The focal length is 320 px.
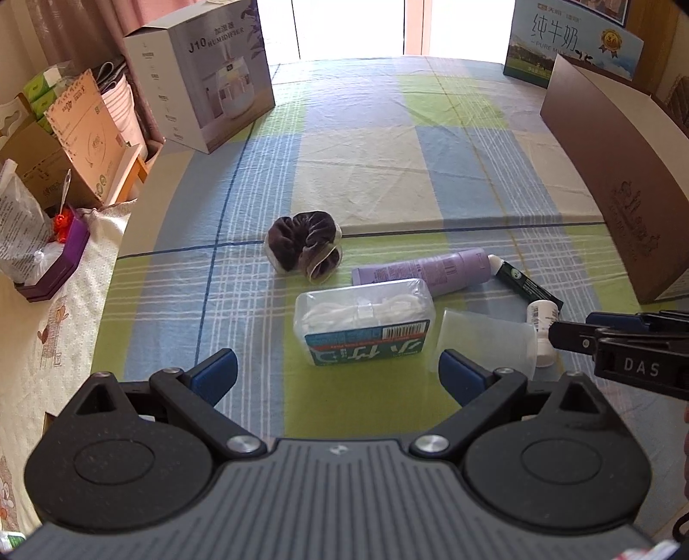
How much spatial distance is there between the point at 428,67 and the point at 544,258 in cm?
43.6

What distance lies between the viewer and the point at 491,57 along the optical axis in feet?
4.326

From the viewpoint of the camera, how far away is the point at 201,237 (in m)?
0.302

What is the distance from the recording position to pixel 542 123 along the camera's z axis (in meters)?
0.392

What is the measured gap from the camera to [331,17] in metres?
1.217

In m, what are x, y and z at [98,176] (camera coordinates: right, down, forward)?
(-0.813, -0.335, 0.822)

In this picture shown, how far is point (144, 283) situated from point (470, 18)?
1815 millimetres

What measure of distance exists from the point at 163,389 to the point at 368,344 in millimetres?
141

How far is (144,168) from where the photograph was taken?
3.624 feet

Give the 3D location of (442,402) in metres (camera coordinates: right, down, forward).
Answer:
(0.072, 0.089, 0.208)

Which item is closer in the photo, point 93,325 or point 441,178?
point 441,178

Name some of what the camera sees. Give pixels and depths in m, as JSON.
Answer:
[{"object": "table", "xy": [370, 142], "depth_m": 0.365}]

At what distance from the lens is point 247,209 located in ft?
1.039

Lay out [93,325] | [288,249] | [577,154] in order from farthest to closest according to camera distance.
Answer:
[93,325], [577,154], [288,249]

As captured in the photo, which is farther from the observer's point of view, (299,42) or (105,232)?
(299,42)

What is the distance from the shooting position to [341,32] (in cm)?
129.3

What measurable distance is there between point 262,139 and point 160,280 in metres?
0.221

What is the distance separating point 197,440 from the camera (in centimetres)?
6.0
